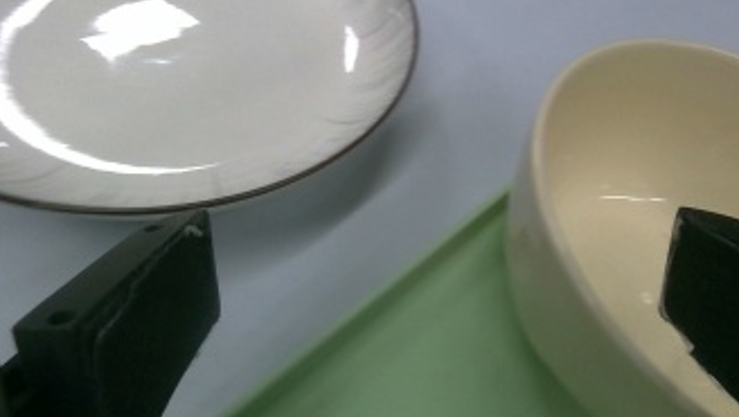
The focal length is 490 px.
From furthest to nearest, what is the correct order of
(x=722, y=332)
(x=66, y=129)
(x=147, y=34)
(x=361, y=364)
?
(x=147, y=34), (x=66, y=129), (x=361, y=364), (x=722, y=332)

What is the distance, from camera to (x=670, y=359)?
0.159 meters

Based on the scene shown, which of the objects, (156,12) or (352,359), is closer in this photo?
(352,359)

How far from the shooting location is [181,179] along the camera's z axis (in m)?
0.162

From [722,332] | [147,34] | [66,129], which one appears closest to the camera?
[722,332]

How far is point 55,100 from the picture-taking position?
172 millimetres

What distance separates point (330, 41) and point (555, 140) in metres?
0.104

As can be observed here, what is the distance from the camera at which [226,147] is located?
0.172 meters

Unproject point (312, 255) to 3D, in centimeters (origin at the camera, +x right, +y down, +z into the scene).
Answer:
(-1.9, 1.6, 16.2)

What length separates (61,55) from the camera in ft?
0.597

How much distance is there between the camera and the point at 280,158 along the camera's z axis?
16.8 centimetres

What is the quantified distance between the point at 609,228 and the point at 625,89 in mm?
53

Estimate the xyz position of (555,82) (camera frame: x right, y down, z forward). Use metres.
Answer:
(0.047, -0.032, 0.122)

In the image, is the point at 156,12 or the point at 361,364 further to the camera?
the point at 156,12

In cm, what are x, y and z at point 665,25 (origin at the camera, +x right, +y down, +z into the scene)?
(16.6, -10.3, 26.4)

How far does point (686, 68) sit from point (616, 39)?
4.54 inches

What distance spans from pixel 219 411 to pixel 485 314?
3.27 inches

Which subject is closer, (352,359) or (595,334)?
(595,334)

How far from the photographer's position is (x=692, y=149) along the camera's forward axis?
0.534 ft

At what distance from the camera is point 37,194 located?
140mm

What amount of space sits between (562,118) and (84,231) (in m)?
0.149

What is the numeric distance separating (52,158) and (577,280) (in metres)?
0.158

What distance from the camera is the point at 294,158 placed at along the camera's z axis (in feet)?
0.545
